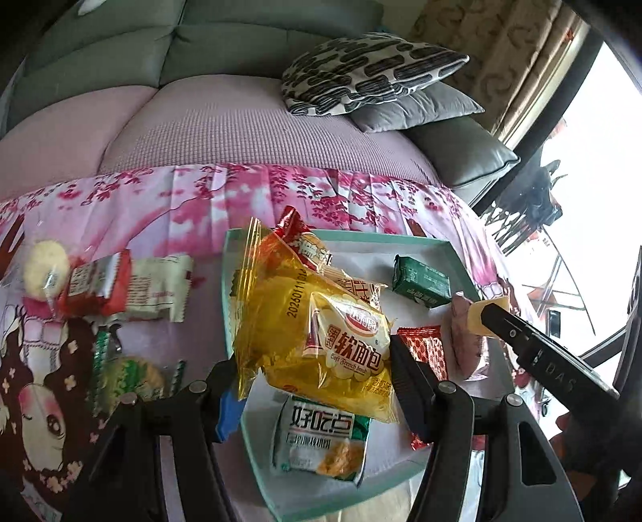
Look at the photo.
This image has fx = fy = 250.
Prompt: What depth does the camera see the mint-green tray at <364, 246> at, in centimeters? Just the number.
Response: 27.0

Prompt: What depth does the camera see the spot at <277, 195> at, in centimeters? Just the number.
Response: 28.6

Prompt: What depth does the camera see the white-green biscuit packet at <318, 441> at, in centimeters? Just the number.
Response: 13.4

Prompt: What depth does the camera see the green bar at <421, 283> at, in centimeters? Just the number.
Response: 24.7

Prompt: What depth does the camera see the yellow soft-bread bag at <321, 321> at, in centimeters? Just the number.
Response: 9.1

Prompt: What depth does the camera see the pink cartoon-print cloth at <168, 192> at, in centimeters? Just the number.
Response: 23.4

